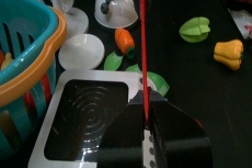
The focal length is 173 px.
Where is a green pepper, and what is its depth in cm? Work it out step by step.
Pixel: (196, 28)
Edge pixels: (178, 32), (209, 28)
Size in pixels = √((209 − 178)² + (32 − 28)²) = 31 px
True size ≈ 7.4 cm
Distance = focal length × true size ÷ size in pixels = 173 × 7.4 ÷ 31 = 41.3 cm
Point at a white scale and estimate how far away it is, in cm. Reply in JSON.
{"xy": [94, 125], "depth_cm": 24.4}
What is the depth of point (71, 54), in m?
0.34
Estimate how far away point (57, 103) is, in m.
0.26
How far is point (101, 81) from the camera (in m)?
0.29
